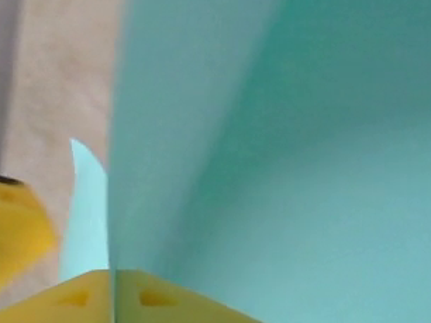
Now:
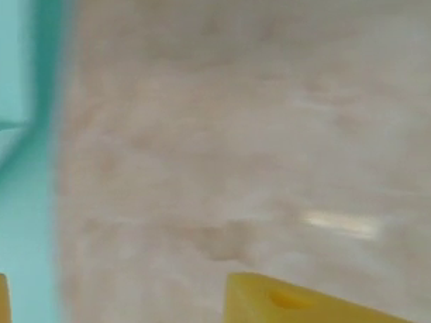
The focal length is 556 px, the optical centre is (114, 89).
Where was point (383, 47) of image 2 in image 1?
out of view
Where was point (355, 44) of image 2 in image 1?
out of view
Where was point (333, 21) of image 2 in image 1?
out of view
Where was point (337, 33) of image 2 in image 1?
out of view
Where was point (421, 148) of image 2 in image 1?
out of view
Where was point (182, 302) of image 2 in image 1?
out of view
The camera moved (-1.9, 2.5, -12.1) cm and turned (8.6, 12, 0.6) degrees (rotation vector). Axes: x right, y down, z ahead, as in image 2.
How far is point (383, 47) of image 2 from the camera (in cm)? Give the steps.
Same point in image 1: out of view, so can't triangulate
Estimated depth ≈ 28.6 cm
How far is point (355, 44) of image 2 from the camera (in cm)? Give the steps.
Same point in image 1: out of view, so can't triangulate
Estimated depth ≈ 29.9 cm
